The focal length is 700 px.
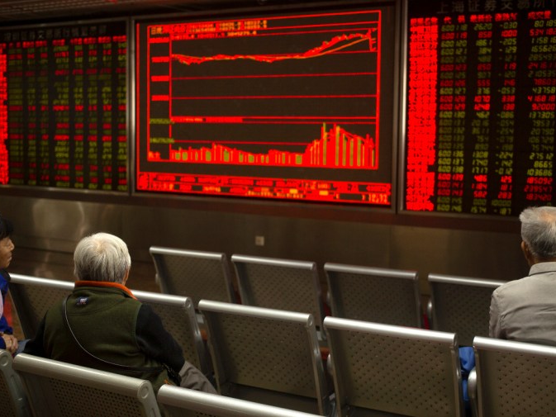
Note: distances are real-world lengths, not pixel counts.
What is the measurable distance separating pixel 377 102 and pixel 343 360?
3.46 meters

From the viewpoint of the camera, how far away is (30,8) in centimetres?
631

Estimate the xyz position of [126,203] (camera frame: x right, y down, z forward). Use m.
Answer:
(-1.46, -0.05, 6.70)

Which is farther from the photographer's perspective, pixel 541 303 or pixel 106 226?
pixel 106 226

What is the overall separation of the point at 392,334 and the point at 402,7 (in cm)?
373

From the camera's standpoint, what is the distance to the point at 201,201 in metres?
6.28

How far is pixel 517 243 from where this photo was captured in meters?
5.00

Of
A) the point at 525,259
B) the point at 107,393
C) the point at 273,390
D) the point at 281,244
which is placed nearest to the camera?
the point at 107,393

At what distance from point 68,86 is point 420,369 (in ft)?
18.6

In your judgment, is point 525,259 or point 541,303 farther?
point 525,259

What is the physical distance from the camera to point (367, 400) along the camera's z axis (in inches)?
92.7

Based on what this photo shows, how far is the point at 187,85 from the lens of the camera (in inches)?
246

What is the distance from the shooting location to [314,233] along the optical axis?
5.74 m

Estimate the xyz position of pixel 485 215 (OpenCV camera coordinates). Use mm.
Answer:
(1524, 55, 5116)

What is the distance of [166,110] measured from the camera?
6.37 meters

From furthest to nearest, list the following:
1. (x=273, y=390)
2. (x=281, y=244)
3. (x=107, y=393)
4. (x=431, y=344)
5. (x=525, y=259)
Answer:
(x=281, y=244)
(x=525, y=259)
(x=273, y=390)
(x=431, y=344)
(x=107, y=393)

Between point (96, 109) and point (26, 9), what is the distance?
1.09 metres

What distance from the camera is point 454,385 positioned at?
6.97 feet

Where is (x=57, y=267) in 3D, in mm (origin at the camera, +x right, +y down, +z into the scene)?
(-2072, 558, 6519)

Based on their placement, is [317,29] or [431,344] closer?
[431,344]

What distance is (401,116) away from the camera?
532 cm

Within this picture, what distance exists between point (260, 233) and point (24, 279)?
129 inches

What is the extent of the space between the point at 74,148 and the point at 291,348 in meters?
5.18
